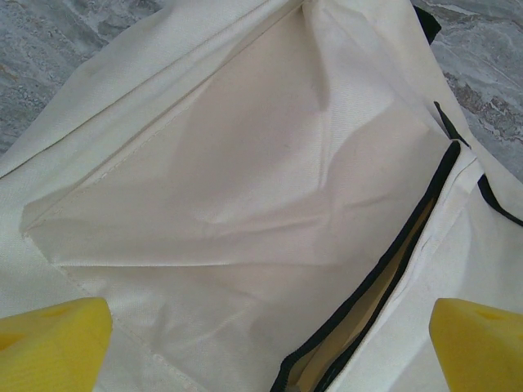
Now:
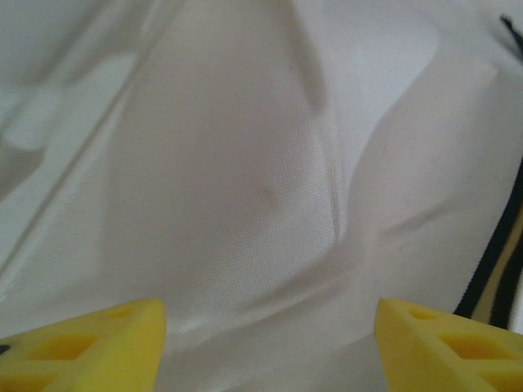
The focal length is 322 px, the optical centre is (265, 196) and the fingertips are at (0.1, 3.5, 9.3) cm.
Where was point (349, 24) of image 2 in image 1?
[347, 74]
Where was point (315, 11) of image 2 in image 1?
[330, 61]
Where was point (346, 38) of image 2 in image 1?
[344, 81]
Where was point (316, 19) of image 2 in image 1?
[330, 65]
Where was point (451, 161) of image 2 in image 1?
[394, 173]
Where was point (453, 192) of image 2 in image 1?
[392, 193]
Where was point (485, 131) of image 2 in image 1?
[416, 160]
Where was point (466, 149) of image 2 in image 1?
[404, 168]
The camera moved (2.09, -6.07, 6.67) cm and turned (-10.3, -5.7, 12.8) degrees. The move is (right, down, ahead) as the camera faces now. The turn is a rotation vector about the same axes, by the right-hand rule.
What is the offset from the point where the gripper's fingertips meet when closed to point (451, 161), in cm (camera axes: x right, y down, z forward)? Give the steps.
Match in image 1: (394, 173)
Lens distortion: small
Without the rotation = (394, 173) rotated by (10.3, 5.7, -12.8) degrees = (423, 77)
Shift in y = 77 − 161 = -84 px
Pixels from centre = 77 − 196 = -119 px
Depth = (focal length × move down − pixels from centre × move ahead) ÷ shift = (322 × (-6.07) − (-119) × 6.67) ÷ (-84) = (-1954.54 − (-793.73)) ÷ (-84) = -1160.81 ÷ (-84) = 13.8 cm
Right of the camera = (x − centre x) × depth ÷ focal length = (451 − 265) × 13.8 ÷ 322 = 8.0 cm
Down from the camera = (y − centre y) × depth ÷ focal length = (161 − 196) × 13.8 ÷ 322 = -1.5 cm
Offset = (right, down, depth) − fingertips = (8.0, -1.5, 13.8) − (0.1, 3.5, 9.3) = (7.9, -5.0, 4.5) cm
Would closing now pinch that exact spot? no
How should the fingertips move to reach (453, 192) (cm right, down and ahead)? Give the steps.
Match in image 1: (392, 193)
Lens distortion: small
Without the rotation = (392, 193) rotated by (10.3, 5.7, -12.8) degrees = (424, 99)
Shift in y = 99 − 192 = -93 px
Pixels from centre = 99 − 196 = -97 px
Depth = (focal length × move down − pixels from centre × move ahead) ÷ shift = (322 × (-6.07) − (-97) × 6.67) ÷ (-93) = (-1954.54 − (-646.99)) ÷ (-93) = -1307.55 ÷ (-93) = 14.1 cm
Right of the camera = (x − centre x) × depth ÷ focal length = (453 − 265) × 14.1 ÷ 322 = 8.2 cm
Down from the camera = (y − centre y) × depth ÷ focal length = (192 − 196) × 14.1 ÷ 322 = -0.2 cm
Offset = (right, down, depth) − fingertips = (8.2, -0.2, 14.1) − (0.1, 3.5, 9.3) = (8.1, -3.7, 4.8) cm
Would closing now pinch that exact spot? no
